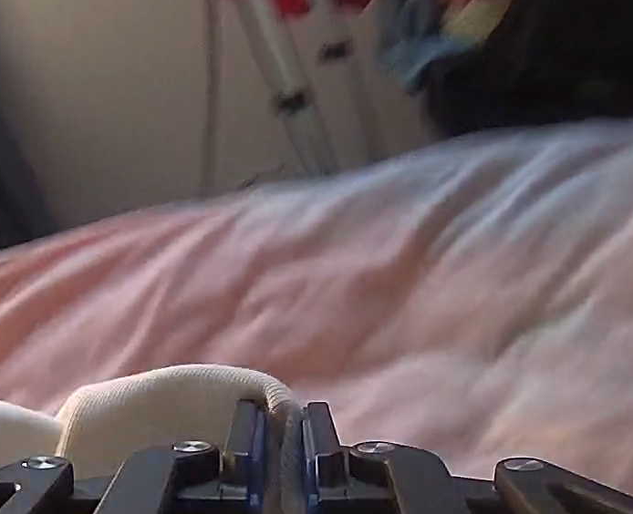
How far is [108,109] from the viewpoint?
164.2 centimetres

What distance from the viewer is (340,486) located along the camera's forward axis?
0.103 m

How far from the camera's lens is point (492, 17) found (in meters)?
1.002

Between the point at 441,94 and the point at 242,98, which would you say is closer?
the point at 441,94

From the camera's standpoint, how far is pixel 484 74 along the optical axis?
0.921m

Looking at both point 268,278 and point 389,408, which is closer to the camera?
point 389,408

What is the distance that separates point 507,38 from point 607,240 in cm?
66.2

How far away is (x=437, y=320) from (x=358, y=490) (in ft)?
0.640

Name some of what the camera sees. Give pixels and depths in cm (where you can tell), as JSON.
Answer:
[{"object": "bed", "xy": [553, 275], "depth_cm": 29.0}, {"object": "white garment", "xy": [179, 394]}]

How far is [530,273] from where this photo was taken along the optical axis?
0.969ft

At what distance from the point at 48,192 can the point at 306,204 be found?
5.282ft

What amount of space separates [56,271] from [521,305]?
274mm

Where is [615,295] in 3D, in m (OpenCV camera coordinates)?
(0.126, 0.016, 0.268)

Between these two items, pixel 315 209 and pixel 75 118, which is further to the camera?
pixel 75 118

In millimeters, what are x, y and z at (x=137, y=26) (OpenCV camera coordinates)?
(-425, -551, 1520)

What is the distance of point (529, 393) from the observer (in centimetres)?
24.4

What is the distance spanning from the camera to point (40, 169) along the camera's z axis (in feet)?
5.799

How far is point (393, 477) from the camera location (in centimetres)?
9.5
